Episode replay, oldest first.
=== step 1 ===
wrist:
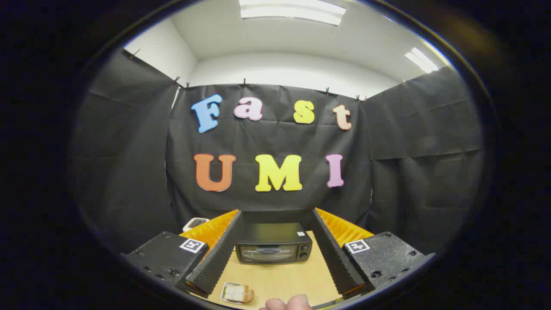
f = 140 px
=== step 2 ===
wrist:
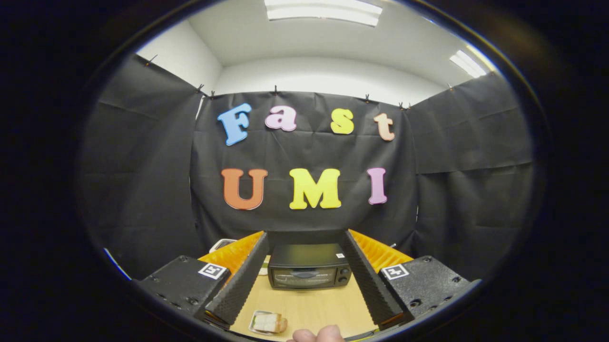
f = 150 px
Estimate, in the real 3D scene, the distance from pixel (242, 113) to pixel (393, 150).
122.7 cm.
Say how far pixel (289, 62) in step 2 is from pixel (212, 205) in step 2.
177.4 cm.
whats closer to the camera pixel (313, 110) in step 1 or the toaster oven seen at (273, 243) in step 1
The toaster oven seen at (273, 243) in step 1.
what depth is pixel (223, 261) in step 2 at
7.8 cm.
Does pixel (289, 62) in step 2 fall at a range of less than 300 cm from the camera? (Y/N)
Y.
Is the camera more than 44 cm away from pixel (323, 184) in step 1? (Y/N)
Y.
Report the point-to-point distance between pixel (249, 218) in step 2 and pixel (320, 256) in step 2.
56.4 cm.
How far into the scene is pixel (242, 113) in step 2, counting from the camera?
100.0 cm.
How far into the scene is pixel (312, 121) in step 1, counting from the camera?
111.0 cm.
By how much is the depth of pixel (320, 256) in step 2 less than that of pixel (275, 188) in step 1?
42.7 cm.
